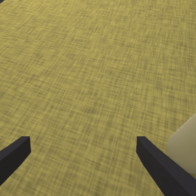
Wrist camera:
The real-world distance between the spot at (21, 186) and the spot at (0, 109) is approximately 12.9cm.
The camera sees the spot at (4, 48) at a depth of 30.6cm.
The camera depth at the spot at (133, 63) is 27.1cm.
The camera depth at the spot at (50, 141) is 19.9cm.
Along the optical axis, the spot at (179, 121) is offset behind the spot at (21, 186) by 3.8cm.
